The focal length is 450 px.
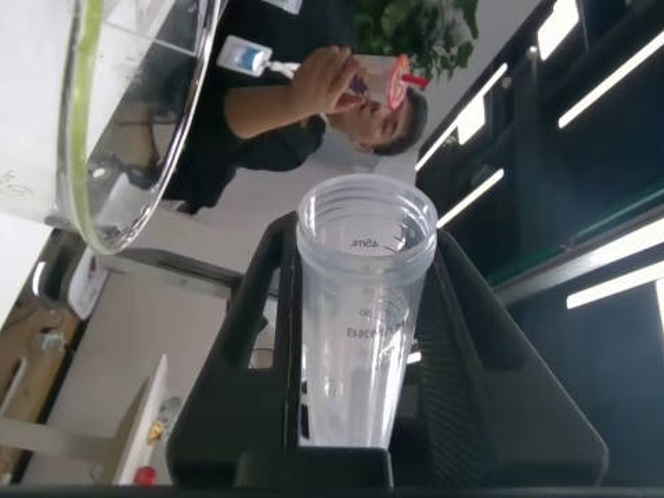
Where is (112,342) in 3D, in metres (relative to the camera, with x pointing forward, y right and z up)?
(2.917, -1.451, -0.617)

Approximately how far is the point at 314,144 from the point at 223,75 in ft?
1.057

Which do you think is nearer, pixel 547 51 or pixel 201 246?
pixel 201 246

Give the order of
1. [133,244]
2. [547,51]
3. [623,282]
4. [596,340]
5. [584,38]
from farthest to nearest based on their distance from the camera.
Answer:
[547,51] > [584,38] > [596,340] > [623,282] > [133,244]

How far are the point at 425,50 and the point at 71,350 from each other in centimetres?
308.6

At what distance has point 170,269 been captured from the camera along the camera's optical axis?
6.154 ft

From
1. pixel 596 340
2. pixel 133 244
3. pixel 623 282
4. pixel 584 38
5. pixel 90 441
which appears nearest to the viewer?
pixel 90 441

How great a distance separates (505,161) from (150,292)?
139.80 inches

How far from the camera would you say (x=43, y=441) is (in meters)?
1.210

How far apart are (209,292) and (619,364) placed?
8.332ft

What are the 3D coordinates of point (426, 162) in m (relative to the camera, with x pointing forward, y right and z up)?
(5.933, 1.237, 1.132)

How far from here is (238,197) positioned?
336.9cm

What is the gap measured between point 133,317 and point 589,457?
3292mm

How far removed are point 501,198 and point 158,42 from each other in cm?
464.5

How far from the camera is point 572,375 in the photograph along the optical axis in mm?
3149

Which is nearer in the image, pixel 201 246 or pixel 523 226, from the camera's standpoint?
pixel 201 246

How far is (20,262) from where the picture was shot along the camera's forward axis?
0.274 metres

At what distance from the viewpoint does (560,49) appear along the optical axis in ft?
13.389

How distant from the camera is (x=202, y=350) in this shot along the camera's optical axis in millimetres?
3035

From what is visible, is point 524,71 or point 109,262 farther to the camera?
point 524,71

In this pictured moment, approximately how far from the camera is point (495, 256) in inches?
175.95

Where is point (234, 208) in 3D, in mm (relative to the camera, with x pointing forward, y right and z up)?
(3323, -725, 302)

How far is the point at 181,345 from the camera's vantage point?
3023mm
